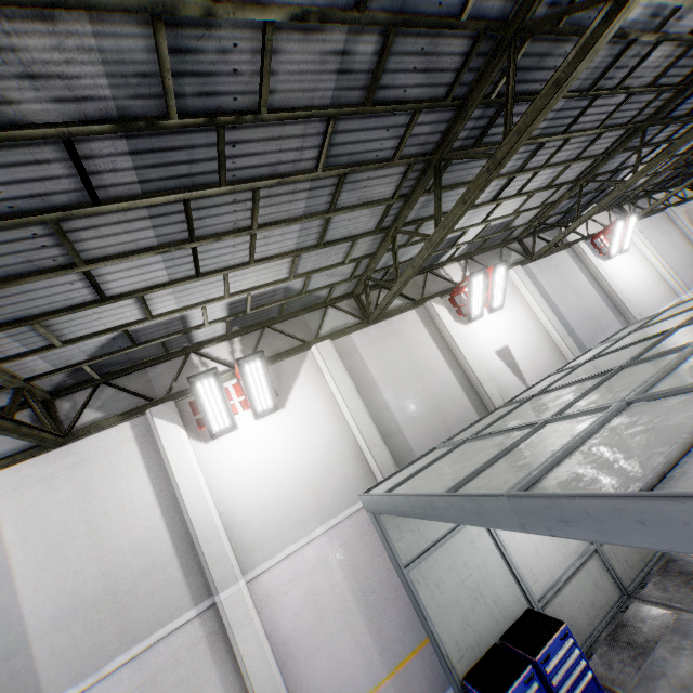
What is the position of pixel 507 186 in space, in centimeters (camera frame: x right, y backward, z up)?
(403, -869, 400)

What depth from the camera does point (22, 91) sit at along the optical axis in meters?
2.78

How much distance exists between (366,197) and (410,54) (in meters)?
2.36

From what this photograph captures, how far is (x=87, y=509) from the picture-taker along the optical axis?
21.7 feet

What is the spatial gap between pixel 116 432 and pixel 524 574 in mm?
8566

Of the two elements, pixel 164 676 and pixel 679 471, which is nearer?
pixel 679 471

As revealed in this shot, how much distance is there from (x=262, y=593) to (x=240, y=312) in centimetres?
586

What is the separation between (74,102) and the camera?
3002 mm

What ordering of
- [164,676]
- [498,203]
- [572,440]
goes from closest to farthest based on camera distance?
[572,440] < [164,676] < [498,203]

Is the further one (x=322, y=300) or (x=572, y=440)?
(x=322, y=300)

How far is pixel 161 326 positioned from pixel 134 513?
3708 mm

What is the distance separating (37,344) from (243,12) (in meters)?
5.69

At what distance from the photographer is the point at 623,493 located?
2096mm

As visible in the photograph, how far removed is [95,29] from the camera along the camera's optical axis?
2.66 m

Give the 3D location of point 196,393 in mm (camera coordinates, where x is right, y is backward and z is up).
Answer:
(-3070, -7094, -964)

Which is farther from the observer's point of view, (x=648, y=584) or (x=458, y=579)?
(x=648, y=584)

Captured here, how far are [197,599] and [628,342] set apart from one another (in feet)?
34.1

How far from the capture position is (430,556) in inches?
244

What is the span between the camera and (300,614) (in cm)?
694

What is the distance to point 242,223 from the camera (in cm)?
538

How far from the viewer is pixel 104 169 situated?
364 centimetres

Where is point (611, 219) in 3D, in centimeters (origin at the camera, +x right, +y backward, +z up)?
(1223, -1600, 588)

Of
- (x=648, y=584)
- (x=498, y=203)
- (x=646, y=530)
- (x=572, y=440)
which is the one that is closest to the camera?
(x=646, y=530)
